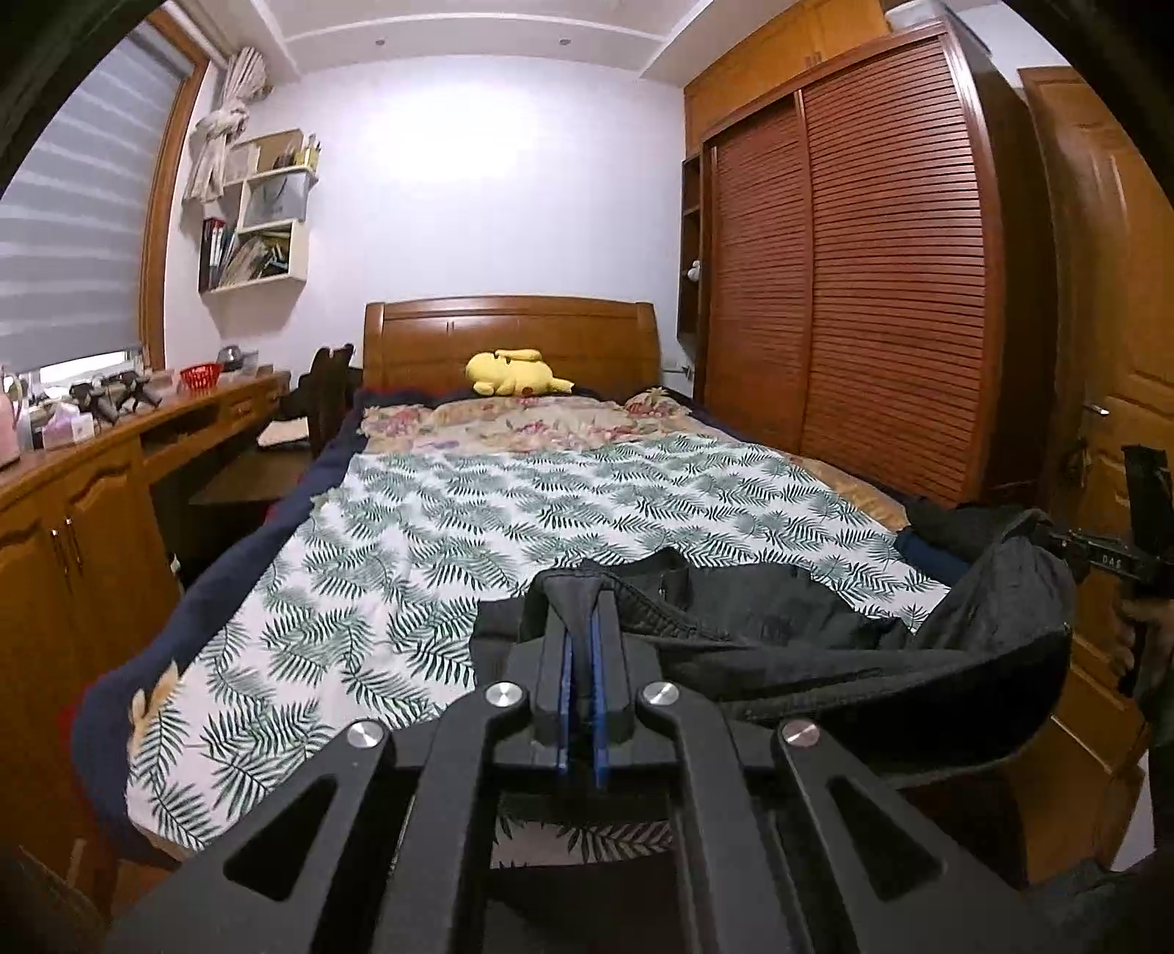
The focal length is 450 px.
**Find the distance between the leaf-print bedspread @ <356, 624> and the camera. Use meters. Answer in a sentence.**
The range from the camera to the leaf-print bedspread @ <356, 624> is 0.519 m.

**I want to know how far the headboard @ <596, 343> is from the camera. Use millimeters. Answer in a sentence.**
Along the camera's viewing axis, the headboard @ <596, 343> is 2155 mm out.

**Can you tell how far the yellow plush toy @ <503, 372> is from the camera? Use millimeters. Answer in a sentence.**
Along the camera's viewing axis, the yellow plush toy @ <503, 372> is 1871 mm out.

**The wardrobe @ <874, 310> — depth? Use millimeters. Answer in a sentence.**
The range from the camera to the wardrobe @ <874, 310> is 1006 mm.

